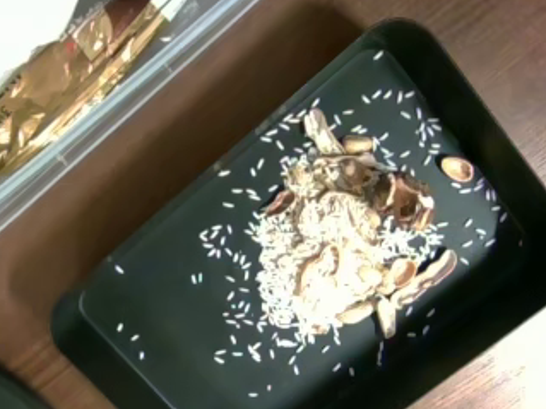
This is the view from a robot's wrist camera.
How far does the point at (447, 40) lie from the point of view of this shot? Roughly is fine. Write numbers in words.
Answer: Thirty-five centimetres
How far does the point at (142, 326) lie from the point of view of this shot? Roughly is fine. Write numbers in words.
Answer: Thirty-six centimetres
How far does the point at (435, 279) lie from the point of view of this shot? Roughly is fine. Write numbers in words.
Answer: Thirty-seven centimetres
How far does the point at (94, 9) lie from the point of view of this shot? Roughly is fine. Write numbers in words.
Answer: Thirty centimetres
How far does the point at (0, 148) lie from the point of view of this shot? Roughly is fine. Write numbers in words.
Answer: Thirty centimetres
